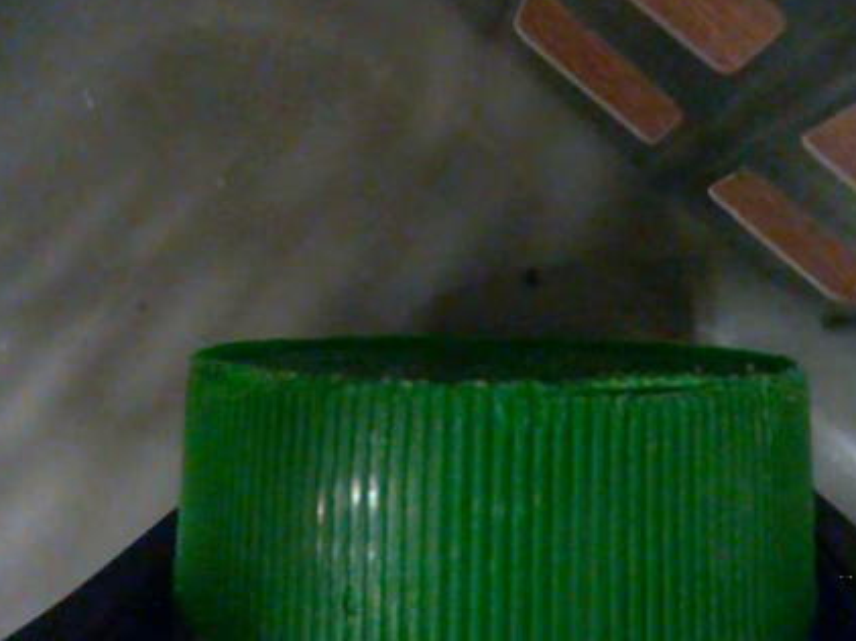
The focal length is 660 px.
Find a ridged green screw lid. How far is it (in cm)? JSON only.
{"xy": [452, 489], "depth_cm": 5.3}
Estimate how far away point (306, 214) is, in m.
0.109
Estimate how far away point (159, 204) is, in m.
0.108
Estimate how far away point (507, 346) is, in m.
0.105
